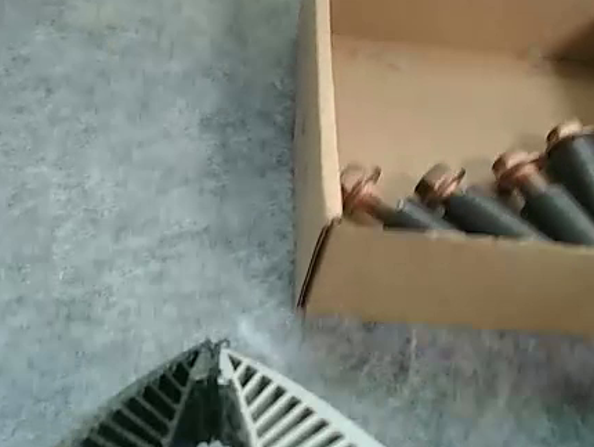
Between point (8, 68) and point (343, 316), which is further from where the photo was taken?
point (8, 68)

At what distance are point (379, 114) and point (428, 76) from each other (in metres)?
0.036

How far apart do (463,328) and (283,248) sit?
6.3 centimetres

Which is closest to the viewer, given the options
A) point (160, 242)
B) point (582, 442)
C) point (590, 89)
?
point (582, 442)

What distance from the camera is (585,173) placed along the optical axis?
231 mm

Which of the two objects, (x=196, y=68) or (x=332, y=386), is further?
(x=196, y=68)

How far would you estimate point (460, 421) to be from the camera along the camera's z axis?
0.597 feet

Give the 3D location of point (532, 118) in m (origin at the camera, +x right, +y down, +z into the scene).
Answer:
(0.095, -0.042, 0.265)

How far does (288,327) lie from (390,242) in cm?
4.9

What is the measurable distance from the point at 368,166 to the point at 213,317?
0.273 feet

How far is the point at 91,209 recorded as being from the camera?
21.3cm

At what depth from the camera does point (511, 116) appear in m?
0.264

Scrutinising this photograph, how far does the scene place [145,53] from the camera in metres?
0.266

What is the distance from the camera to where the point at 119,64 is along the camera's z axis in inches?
10.24

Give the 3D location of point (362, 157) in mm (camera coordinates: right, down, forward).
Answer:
(24, -25, 238)

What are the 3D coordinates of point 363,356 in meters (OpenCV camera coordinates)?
(0.021, 0.041, 0.191)

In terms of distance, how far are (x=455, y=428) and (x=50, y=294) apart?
12.9 cm

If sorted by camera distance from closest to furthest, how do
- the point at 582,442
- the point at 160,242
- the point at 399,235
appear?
the point at 399,235 → the point at 582,442 → the point at 160,242

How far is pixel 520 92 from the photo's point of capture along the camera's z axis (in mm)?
276

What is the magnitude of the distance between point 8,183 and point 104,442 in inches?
5.94

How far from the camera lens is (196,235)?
0.693ft

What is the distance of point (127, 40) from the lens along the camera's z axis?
0.270 meters

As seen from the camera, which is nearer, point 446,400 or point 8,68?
point 446,400
